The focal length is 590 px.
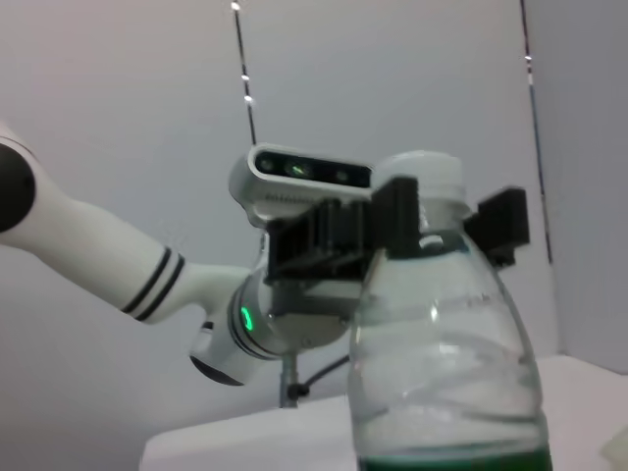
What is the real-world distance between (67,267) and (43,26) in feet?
1.515

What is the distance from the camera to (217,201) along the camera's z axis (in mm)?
812

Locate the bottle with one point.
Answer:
(446, 343)

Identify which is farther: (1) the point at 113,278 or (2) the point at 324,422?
(2) the point at 324,422

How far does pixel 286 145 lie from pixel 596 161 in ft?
1.317

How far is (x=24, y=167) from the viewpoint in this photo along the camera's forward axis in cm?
41.6

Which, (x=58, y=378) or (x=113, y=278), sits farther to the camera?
(x=58, y=378)

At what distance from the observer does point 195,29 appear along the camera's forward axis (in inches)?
31.36

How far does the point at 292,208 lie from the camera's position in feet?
1.299

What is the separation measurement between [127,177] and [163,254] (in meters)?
0.351

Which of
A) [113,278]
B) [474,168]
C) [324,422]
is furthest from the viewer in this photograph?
[474,168]

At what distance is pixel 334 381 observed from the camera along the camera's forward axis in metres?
0.852

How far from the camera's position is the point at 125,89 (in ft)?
2.576

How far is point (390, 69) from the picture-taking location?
83.5 cm

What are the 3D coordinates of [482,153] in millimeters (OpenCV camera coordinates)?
(232, -119, 857)

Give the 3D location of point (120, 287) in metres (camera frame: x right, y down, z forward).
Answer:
(-0.153, 0.039, 0.456)

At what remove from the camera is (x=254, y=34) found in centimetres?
80.8

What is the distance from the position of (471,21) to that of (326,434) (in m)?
0.594
